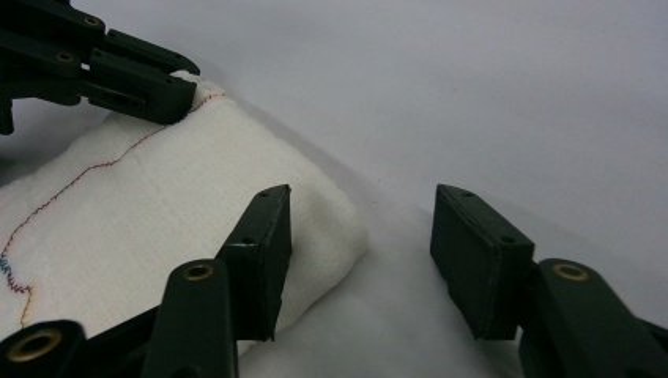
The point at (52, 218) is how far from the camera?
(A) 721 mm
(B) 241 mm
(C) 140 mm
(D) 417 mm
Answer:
C
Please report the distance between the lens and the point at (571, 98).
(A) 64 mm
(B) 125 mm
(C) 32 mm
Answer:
B
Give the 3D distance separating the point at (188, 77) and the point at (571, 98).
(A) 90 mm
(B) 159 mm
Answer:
B
